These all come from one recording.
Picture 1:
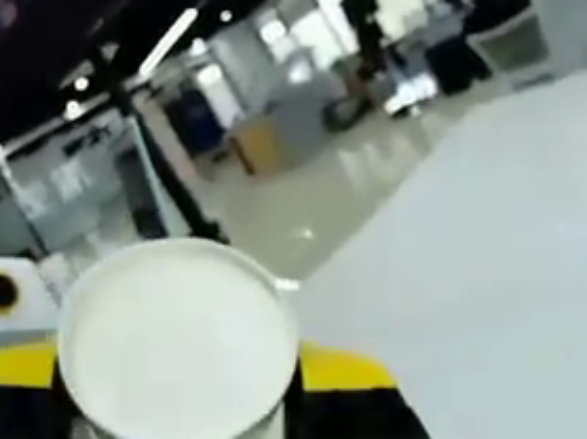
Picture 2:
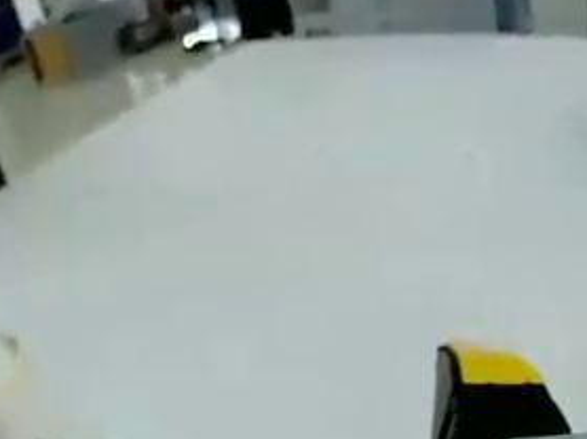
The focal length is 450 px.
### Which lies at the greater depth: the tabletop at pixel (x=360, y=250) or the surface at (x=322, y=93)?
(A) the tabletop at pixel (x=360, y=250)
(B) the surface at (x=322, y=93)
B

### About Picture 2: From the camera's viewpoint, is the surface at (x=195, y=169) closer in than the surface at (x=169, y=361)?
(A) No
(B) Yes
A

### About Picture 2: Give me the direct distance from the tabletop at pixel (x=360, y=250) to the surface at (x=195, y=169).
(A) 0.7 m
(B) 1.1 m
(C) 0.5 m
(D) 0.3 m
D

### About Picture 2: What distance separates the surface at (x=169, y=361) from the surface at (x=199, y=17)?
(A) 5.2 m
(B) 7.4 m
A

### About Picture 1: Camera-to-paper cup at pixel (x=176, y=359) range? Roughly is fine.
0.1 m

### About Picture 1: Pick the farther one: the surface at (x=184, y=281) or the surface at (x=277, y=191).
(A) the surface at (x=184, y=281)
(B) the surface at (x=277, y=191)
B

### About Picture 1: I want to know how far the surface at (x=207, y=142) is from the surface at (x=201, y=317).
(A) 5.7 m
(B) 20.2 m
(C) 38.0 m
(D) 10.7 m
A

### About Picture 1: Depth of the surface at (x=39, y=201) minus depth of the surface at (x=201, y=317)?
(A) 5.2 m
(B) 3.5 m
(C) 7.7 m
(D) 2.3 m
A

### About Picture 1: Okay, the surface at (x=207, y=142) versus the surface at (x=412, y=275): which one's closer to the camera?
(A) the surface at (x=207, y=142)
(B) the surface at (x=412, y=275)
B

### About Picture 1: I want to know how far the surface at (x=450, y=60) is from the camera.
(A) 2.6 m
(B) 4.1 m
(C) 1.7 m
B

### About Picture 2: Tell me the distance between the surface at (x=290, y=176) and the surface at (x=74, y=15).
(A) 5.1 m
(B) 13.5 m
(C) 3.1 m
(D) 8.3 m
A

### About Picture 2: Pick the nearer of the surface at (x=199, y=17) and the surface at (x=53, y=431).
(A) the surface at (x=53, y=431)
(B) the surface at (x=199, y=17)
A

